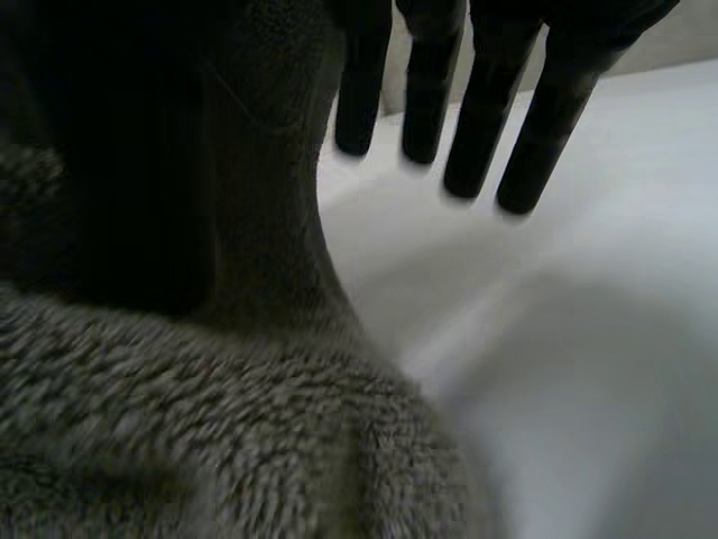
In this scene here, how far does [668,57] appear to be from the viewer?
53.5 cm

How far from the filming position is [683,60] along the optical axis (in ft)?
1.728

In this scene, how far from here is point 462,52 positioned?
0.716m

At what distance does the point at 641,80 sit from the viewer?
20.62 inches

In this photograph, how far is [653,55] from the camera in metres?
0.543
